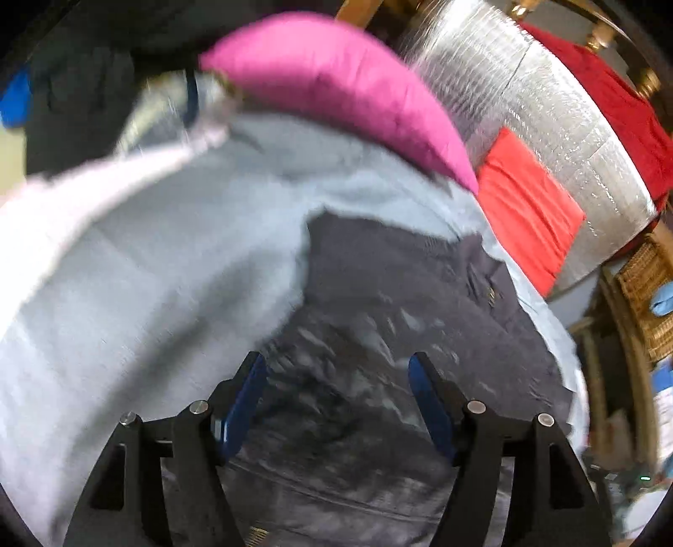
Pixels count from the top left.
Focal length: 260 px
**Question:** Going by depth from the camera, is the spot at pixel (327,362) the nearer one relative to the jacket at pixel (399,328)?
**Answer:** yes

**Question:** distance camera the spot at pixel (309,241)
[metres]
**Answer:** 0.282 m

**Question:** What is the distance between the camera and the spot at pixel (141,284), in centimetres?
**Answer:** 17.4 cm

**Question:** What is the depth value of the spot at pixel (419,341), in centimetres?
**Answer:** 23.9 cm

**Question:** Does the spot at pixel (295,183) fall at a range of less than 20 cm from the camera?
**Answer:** no

